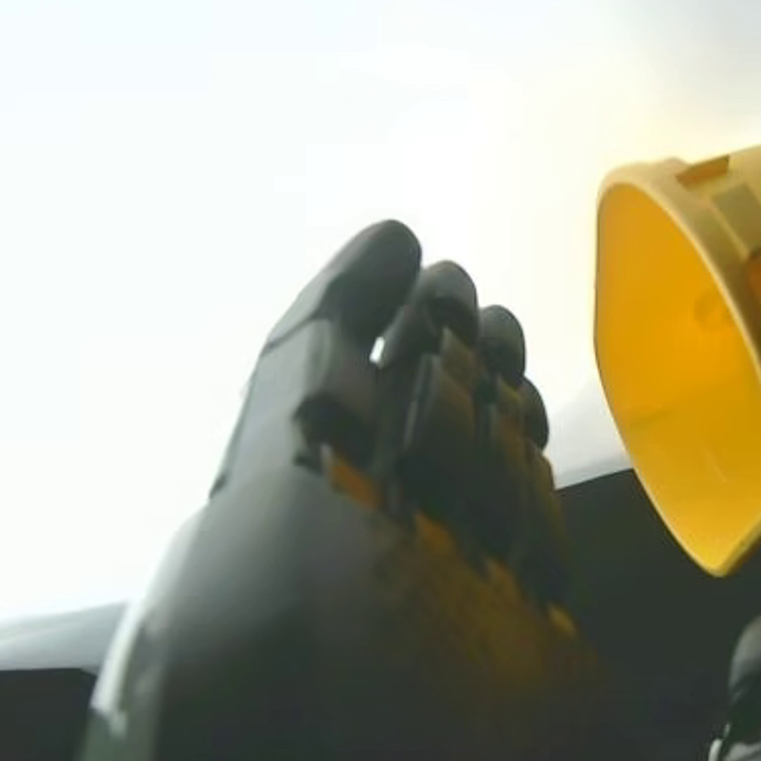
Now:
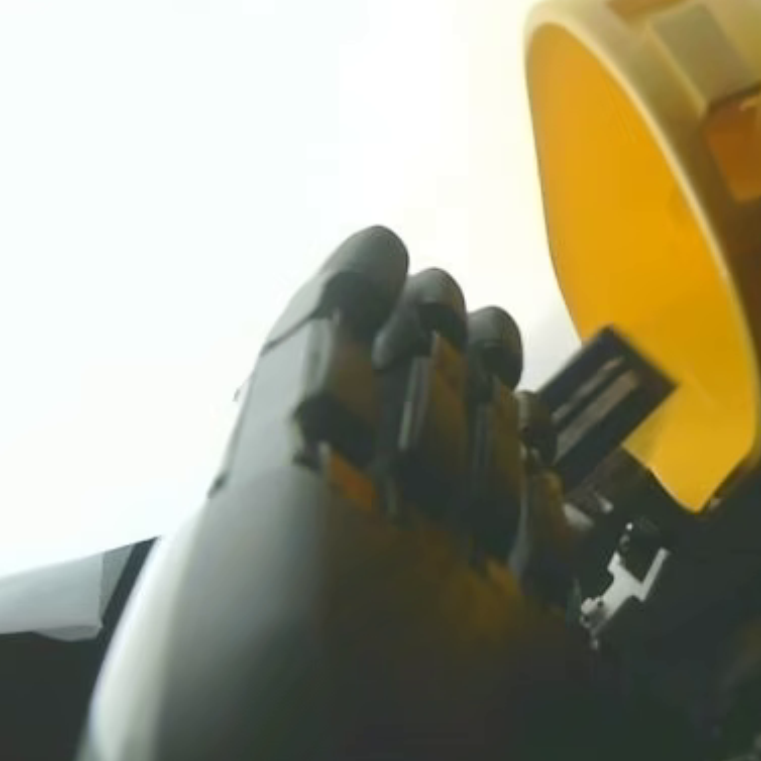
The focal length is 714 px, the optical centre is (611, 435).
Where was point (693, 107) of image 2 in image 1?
[738, 254]
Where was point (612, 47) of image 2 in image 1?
[679, 207]
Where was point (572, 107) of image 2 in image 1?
[626, 239]
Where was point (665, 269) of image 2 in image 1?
[689, 370]
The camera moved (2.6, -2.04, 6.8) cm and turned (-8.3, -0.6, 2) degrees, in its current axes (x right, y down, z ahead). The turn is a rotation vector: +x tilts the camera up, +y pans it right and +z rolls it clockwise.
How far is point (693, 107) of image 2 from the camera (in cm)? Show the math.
In image 1: (738, 254)
Lens distortion: too large to triangulate
Estimated depth ≈ 18.7 cm
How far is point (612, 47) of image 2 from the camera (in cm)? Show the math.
In image 1: (679, 207)
Lens distortion: too large to triangulate
Estimated depth ≈ 19.8 cm
